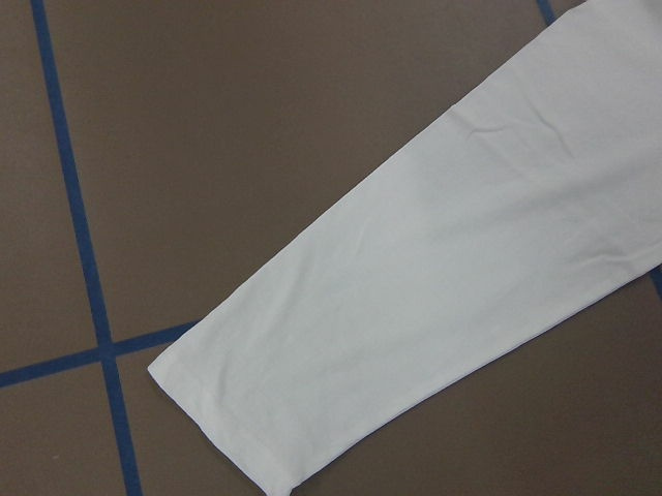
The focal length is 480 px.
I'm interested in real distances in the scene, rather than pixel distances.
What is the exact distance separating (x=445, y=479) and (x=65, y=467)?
0.253m

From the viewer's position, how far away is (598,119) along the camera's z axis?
37.8 centimetres

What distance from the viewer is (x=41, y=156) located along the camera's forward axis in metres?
0.359

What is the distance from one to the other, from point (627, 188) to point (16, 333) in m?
0.459

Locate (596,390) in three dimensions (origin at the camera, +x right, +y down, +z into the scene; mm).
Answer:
(187, 99, 339)

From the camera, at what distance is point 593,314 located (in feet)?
1.147

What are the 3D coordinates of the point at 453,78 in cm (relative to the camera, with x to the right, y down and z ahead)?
(9.8, -13.8, 38.5)

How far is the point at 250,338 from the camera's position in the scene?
33.8 cm

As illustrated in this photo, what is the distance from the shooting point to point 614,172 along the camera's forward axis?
369 mm

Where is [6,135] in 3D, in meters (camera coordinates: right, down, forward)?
(-0.245, -0.087, 0.361)

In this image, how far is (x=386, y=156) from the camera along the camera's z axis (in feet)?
1.207

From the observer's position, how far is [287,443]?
323 millimetres

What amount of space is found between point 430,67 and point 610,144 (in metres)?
0.152

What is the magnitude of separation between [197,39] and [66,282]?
21.1cm

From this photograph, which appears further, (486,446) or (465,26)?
(465,26)

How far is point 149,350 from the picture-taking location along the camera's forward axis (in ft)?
1.101

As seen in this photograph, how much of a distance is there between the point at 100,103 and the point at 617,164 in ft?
1.311

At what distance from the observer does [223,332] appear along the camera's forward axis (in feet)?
1.111

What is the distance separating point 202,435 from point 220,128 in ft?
0.731

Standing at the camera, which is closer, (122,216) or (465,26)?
(122,216)

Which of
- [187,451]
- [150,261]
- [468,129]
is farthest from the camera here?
[468,129]

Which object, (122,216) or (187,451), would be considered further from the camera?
(122,216)

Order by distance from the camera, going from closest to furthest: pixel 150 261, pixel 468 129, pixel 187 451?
pixel 187 451 → pixel 150 261 → pixel 468 129
